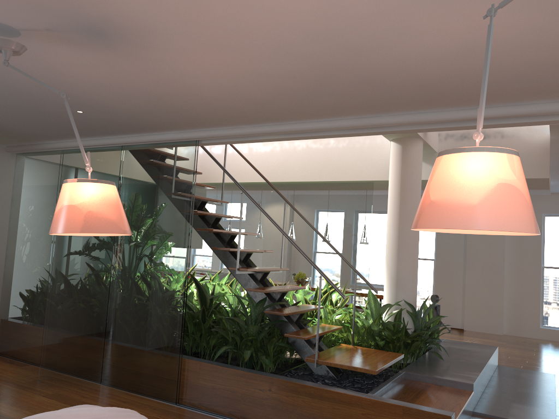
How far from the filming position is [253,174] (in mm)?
6731

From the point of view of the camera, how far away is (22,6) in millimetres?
2079

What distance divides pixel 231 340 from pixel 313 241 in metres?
2.45

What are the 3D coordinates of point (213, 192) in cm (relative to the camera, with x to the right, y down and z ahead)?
(-98, -25, 723)

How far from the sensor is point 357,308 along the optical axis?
597 cm

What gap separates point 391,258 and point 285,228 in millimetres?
2019

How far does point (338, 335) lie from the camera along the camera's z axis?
4705mm

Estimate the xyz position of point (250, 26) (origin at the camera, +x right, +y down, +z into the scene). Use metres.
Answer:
(-0.13, -0.81, 2.13)

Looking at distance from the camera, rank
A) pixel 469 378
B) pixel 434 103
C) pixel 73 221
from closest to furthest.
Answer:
pixel 73 221
pixel 434 103
pixel 469 378

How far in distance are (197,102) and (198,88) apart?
30 centimetres

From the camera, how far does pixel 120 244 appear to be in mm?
4605

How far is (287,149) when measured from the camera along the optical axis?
650 cm

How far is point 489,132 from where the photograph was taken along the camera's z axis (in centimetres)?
528

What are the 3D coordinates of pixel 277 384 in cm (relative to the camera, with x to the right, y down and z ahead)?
(-1, 135, 373)

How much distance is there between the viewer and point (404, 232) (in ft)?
15.8

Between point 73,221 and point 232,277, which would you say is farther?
point 232,277

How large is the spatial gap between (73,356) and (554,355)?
6802 mm

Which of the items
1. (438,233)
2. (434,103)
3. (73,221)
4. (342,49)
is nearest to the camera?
(73,221)

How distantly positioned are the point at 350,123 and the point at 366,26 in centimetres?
142

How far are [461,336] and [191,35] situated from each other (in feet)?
26.2

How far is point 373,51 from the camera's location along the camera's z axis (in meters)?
2.31

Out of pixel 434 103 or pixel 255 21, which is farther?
pixel 434 103

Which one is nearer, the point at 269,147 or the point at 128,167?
the point at 128,167
